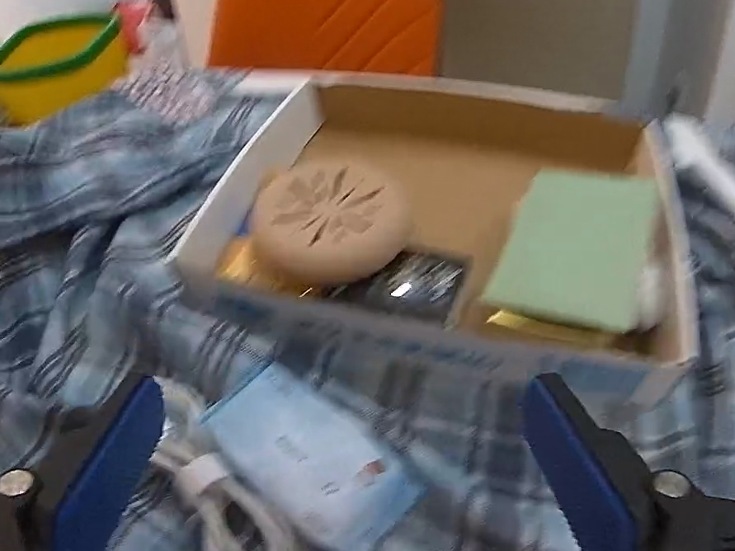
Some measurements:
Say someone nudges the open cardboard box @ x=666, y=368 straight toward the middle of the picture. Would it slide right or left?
left

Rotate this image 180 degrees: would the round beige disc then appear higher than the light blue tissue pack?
no

